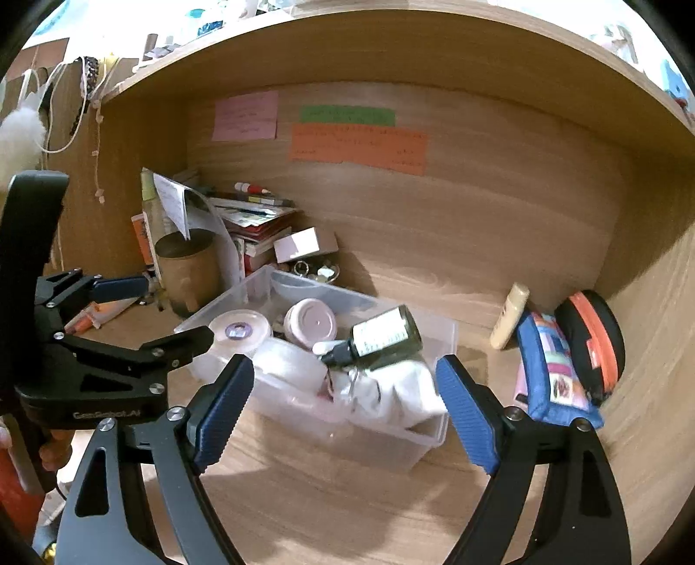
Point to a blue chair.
Not found.
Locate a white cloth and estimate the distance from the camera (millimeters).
404,391, 185 millimetres
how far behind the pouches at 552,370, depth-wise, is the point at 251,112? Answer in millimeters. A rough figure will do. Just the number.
143
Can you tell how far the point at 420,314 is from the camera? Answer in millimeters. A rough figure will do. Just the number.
294
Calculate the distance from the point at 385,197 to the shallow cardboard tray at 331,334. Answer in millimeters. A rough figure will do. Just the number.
Not in view.
